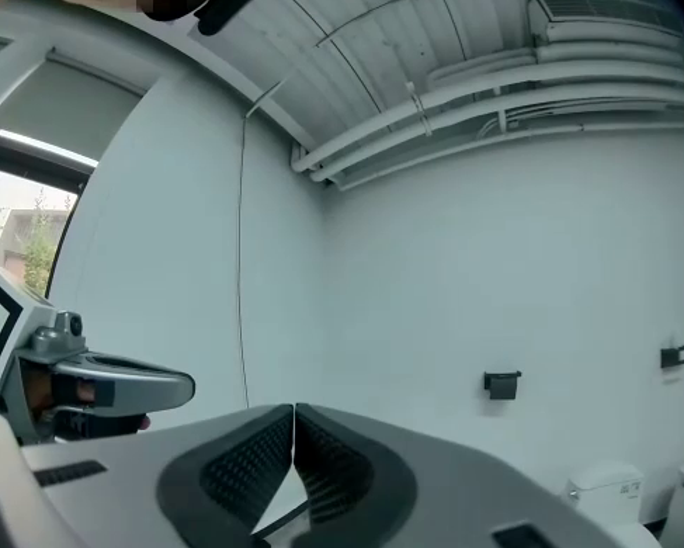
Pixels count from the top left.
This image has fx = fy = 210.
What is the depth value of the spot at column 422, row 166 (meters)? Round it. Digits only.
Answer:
1.56
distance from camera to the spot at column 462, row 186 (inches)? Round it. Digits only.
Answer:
54
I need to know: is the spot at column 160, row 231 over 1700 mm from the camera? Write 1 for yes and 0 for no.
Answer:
0
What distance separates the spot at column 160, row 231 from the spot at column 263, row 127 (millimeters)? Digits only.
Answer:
1186
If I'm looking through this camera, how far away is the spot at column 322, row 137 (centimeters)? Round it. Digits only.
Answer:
173
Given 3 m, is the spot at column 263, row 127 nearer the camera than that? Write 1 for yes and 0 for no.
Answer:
1
